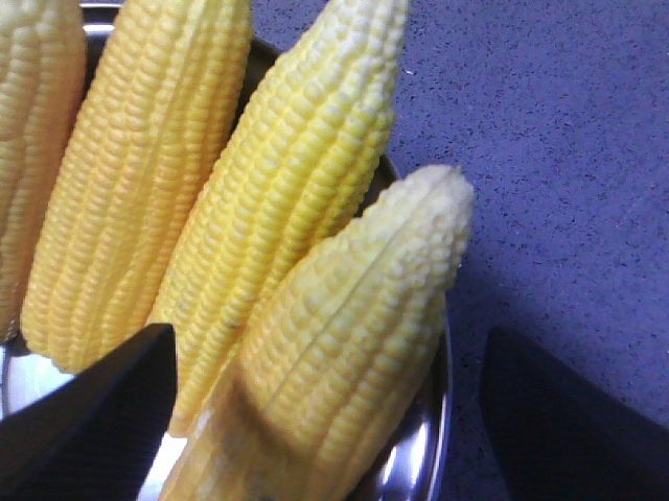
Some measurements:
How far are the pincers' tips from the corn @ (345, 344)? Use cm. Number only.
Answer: 1.0
